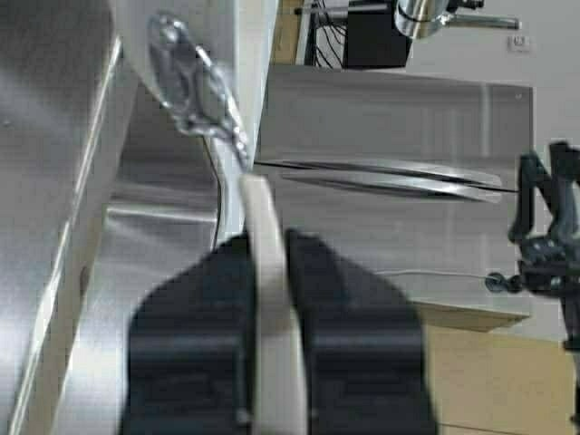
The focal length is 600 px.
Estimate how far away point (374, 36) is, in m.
2.48
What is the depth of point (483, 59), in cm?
309.7
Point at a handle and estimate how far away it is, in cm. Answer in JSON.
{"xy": [363, 181], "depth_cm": 204.6}
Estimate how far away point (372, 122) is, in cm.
213.7
